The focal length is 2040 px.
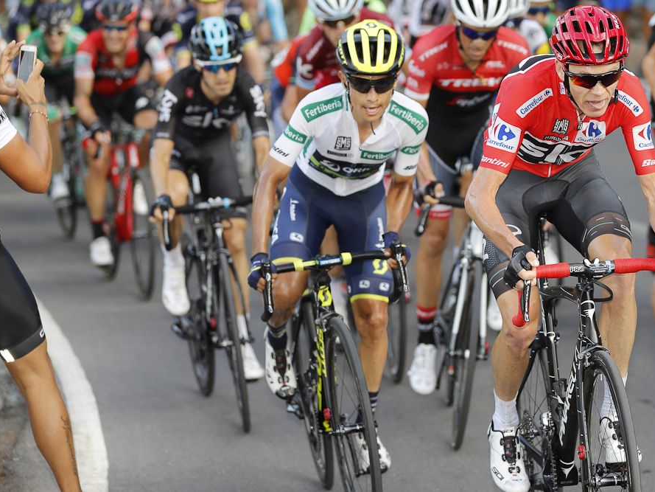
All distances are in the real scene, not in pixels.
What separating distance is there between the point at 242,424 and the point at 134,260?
594 cm

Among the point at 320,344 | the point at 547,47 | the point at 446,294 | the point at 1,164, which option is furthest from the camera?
the point at 547,47

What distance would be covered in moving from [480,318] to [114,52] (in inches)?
321

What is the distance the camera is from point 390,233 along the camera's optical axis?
31.8 feet

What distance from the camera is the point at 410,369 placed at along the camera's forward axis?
1295 centimetres

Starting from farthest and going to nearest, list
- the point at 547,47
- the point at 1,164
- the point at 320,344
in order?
1. the point at 547,47
2. the point at 320,344
3. the point at 1,164

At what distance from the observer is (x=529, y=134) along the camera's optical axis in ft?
30.5

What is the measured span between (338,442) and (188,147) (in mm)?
4793

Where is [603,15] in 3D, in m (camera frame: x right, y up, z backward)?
(1.14, 0.95, -8.44)

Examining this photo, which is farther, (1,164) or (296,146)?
(296,146)

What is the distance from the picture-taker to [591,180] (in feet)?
31.4

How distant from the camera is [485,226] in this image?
863 centimetres

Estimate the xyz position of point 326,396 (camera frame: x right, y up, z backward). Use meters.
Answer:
(-0.01, -0.72, -9.82)

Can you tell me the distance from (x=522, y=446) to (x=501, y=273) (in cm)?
82

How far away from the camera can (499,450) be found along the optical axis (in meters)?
9.25

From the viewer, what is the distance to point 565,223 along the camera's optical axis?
9.56 metres

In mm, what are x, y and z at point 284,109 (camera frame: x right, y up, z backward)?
(-352, 1122, -16812)

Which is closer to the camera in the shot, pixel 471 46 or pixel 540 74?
pixel 540 74

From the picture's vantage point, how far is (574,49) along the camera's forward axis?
8.26 m

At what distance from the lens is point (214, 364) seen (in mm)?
13390

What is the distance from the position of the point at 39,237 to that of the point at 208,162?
8.48m

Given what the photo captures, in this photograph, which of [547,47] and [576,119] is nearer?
[576,119]

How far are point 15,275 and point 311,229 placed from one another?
2626 mm
